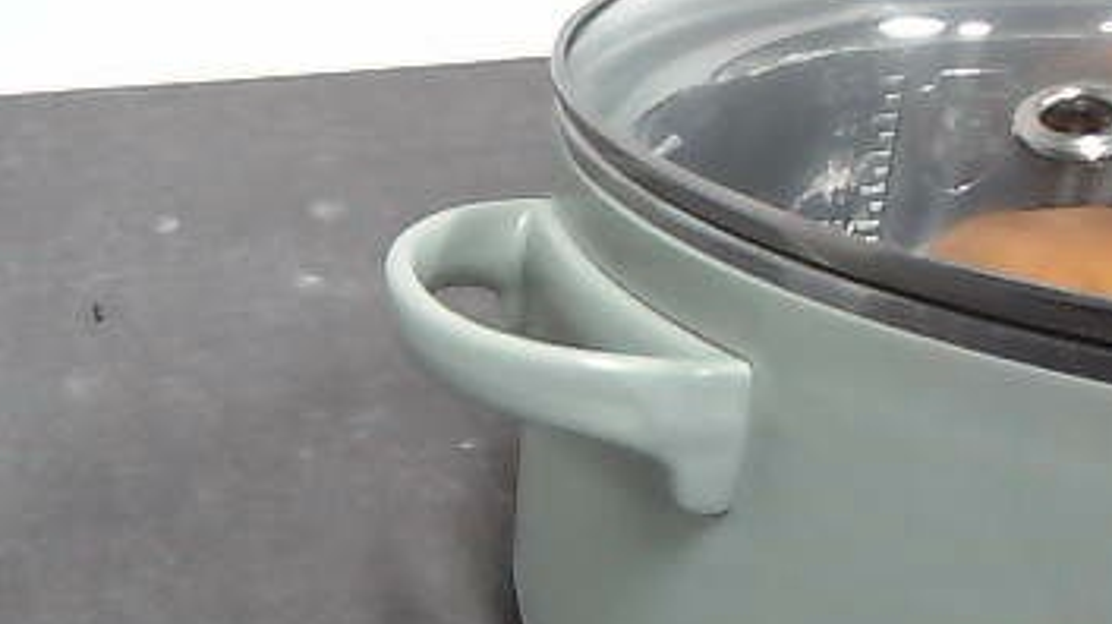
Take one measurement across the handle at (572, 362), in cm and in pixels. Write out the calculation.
True span ≈ 2.6 cm
Edges: (523, 421), (628, 295)
Span in pixels = sqrt((628 - 523)^2 + (421 - 295)^2) = 164 px
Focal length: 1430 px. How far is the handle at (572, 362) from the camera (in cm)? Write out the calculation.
Depth = focal length * true span / span in pixels = 1430 * 2.6 / 164 = 22.7 cm
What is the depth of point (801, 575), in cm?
21.1
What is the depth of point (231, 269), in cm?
54.0
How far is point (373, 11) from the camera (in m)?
0.746
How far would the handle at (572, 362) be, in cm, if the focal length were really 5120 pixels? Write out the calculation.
Depth = focal length * true span / span in pixels = 5120 * 2.6 / 164 = 81.2 cm
